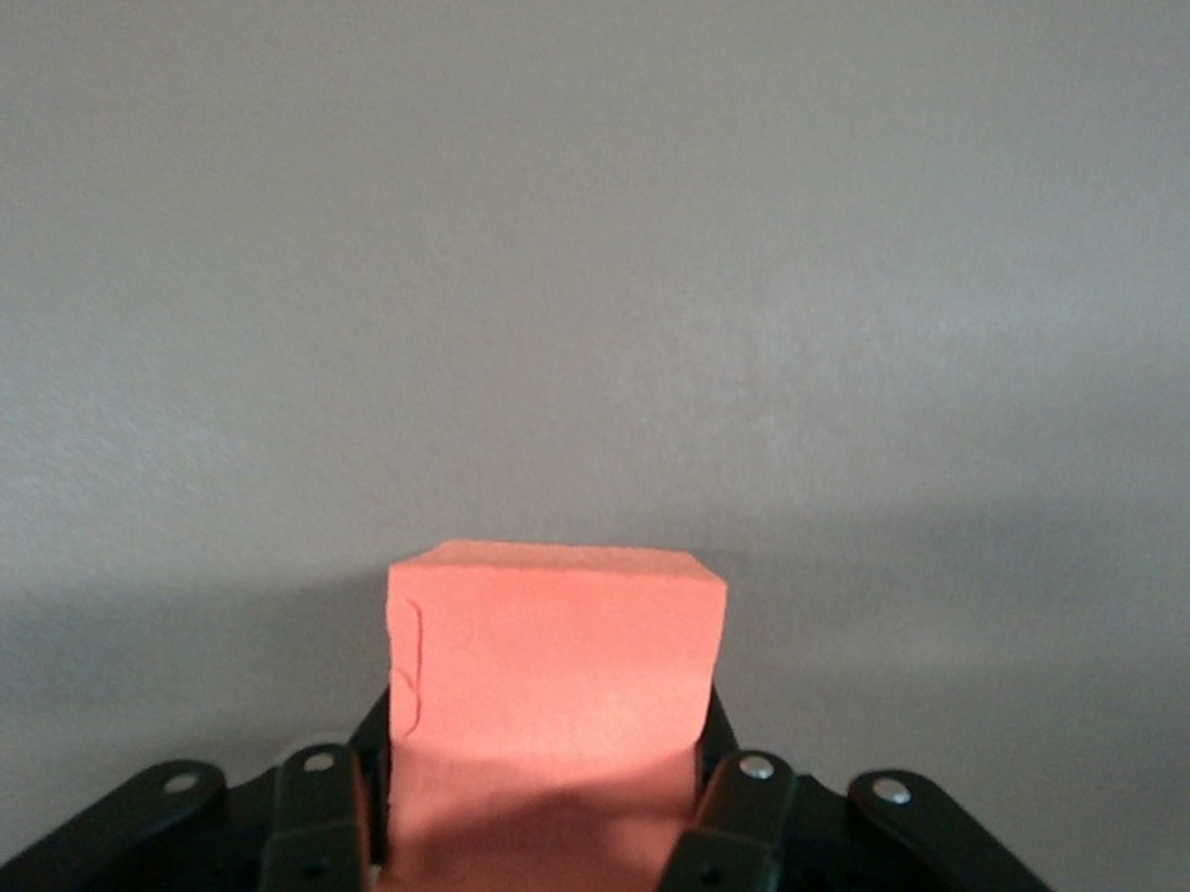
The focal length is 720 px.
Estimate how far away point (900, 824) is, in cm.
10.0
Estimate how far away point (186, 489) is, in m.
0.185
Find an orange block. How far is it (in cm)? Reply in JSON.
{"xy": [555, 664], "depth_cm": 12.7}
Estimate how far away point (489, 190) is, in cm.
19.8
